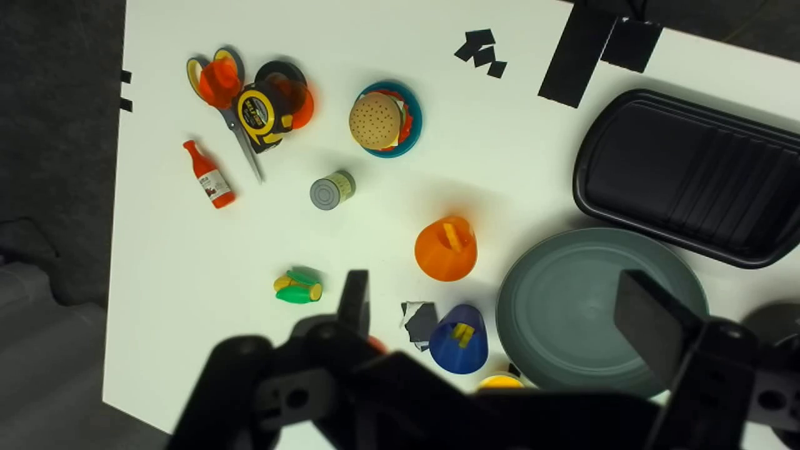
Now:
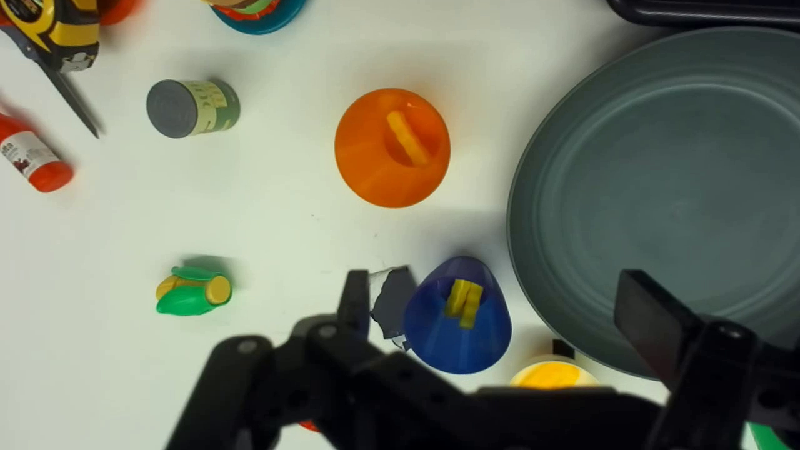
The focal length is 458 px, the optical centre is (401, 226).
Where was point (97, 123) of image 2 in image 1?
[261, 175]
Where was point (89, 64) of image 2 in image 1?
[272, 149]
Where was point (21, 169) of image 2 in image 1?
[209, 193]
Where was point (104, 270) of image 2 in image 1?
[237, 260]
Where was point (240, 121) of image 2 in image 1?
[353, 197]
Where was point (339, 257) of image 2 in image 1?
[392, 288]
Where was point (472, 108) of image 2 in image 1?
[492, 227]
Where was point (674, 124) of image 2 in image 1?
[598, 264]
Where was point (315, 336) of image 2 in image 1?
on the gripper
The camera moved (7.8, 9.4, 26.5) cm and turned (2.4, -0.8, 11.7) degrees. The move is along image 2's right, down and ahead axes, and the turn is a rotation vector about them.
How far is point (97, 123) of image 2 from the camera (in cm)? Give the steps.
Match in image 1: (261, 175)
Lens distortion: small
Without the rotation = (261, 175) rotated by (-2.4, 0.8, -11.7) degrees = (263, 223)
Shift in x = 263 - 97 = 166 px
Pixels from centre = 263 - 401 = -138 px
Depth = (focal length * move right - pixels from centre * move ahead) / shift = (458 * 7.8 - (-138) * 26.5) / 166 = (3572.4 - (-3657)) / 166 = 7229.4 / 166 = 43.6 cm
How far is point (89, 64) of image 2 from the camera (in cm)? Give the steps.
Match in image 1: (272, 149)
Lens distortion: small
Without the rotation = (272, 149) rotated by (-2.4, 0.8, -11.7) degrees = (269, 196)
Shift in x = 269 - 89 = 180 px
Pixels from centre = 269 - 401 = -132 px
Depth = (focal length * move right - pixels from centre * move ahead) / shift = (458 * 7.8 - (-132) * 26.5) / 180 = (3572.4 - (-3498)) / 180 = 7070.4 / 180 = 39.3 cm
